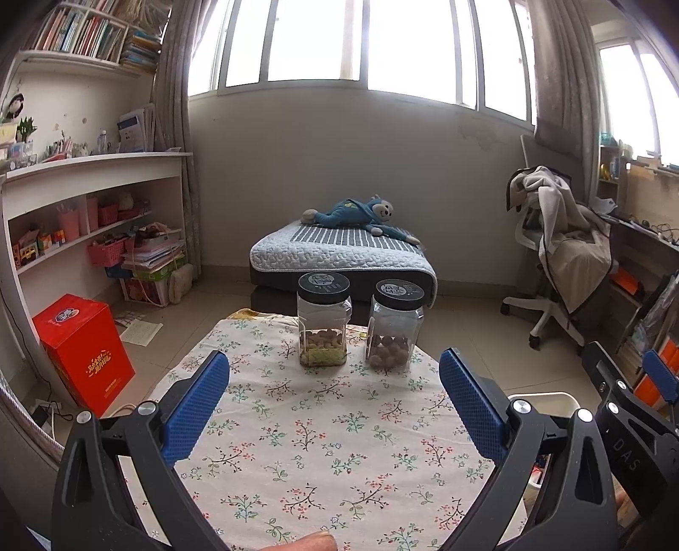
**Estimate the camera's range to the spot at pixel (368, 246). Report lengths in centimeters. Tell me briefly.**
From where the picture was taken, the spot at pixel (368, 246) is about 81.9 cm away.

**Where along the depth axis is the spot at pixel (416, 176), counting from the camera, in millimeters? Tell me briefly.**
The distance from the camera to the spot at pixel (416, 176) is 1191 mm.

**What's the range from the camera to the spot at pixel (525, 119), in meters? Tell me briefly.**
The camera is separated from the spot at pixel (525, 119) by 1.007 m.

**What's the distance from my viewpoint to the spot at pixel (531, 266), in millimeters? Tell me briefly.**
The spot at pixel (531, 266) is at a depth of 1234 mm.

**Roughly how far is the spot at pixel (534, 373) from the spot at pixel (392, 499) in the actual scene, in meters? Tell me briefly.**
The spot at pixel (534, 373) and the spot at pixel (392, 499) are 0.921 m apart.

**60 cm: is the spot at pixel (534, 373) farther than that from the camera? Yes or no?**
yes

